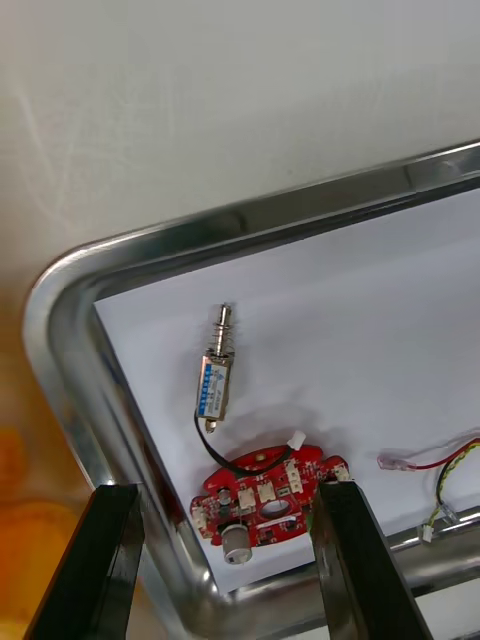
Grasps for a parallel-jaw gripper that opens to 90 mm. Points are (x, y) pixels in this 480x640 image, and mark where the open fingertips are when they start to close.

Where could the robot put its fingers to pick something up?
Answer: [[204, 541], [262, 539]]

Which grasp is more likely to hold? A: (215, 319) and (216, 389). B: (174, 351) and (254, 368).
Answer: B

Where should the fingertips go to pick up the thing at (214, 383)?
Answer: [[177, 350], [253, 361]]

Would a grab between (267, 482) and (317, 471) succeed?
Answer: Yes

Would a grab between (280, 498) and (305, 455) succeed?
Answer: No

